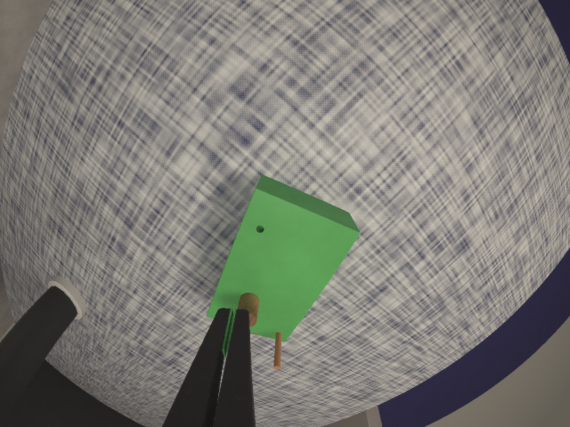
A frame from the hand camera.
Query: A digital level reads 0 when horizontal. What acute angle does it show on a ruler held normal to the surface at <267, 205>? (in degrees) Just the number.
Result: 90
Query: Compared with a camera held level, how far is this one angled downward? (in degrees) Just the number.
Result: 67
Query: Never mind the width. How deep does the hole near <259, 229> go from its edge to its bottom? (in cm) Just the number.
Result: 0.7
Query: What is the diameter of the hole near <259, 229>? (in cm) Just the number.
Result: 0.7
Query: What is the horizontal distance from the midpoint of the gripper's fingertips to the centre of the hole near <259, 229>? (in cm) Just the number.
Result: 0.8
